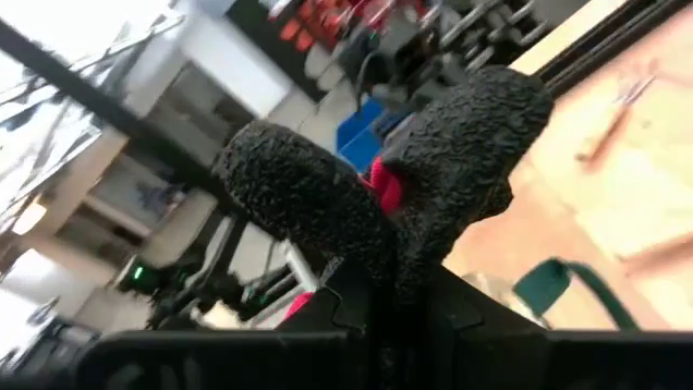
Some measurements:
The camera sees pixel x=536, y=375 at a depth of 37 millimetres.
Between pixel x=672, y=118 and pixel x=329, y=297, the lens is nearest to pixel x=329, y=297.
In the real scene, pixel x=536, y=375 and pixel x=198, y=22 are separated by 5612 millimetres, point to point.
